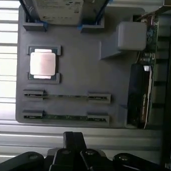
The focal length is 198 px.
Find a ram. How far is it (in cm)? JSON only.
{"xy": [66, 117], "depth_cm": 34.4}
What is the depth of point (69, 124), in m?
0.352
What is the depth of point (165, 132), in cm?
33.6
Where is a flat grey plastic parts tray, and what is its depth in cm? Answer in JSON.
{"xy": [72, 56], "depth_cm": 33.9}
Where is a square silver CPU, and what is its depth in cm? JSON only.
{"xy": [43, 63], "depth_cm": 32.7}
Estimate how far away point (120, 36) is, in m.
0.203
